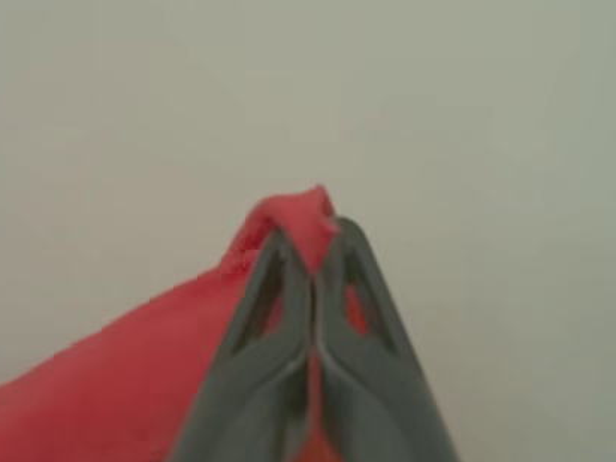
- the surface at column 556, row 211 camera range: 7.6 in
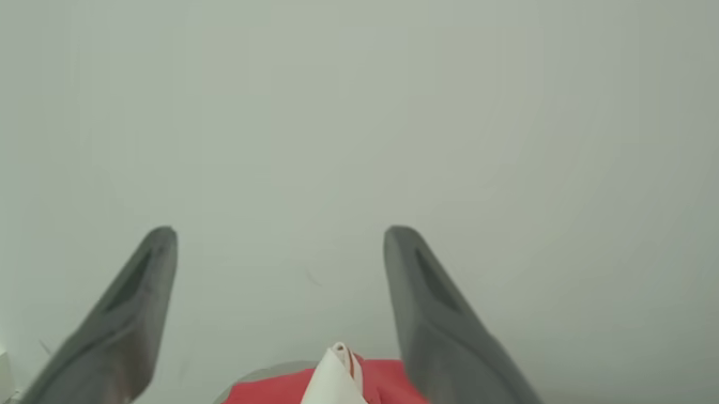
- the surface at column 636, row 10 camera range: 20.4 in
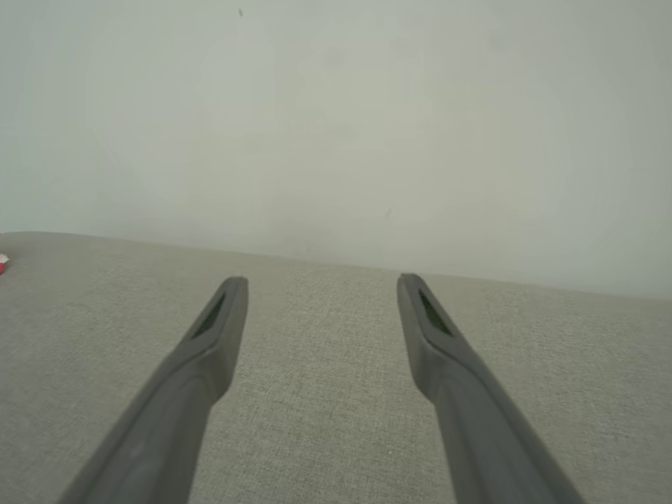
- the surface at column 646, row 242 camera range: 16.9 in
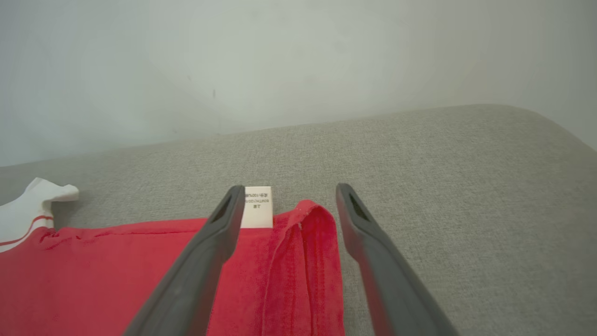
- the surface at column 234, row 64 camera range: 15.3 in
